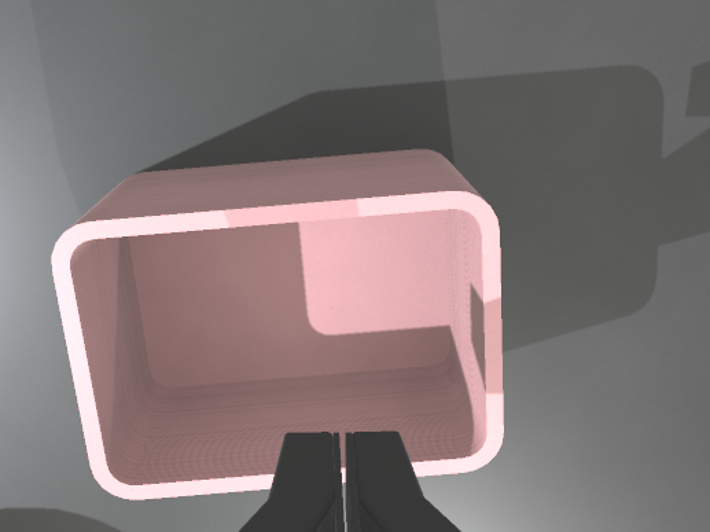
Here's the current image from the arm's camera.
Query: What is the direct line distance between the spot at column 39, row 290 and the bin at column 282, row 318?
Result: Around 6.6 centimeters.
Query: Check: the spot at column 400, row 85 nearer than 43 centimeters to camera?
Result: yes
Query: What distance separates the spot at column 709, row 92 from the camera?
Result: The depth is 21.3 centimeters.
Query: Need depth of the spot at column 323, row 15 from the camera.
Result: Close to 20.3 centimeters.
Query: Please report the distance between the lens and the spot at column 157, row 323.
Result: I'd say 22.1 centimeters.
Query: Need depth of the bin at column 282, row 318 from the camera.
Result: Approximately 22.2 centimeters.
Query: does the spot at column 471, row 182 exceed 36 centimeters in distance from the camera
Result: no
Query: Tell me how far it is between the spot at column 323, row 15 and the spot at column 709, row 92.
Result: Just about 10.0 centimeters.
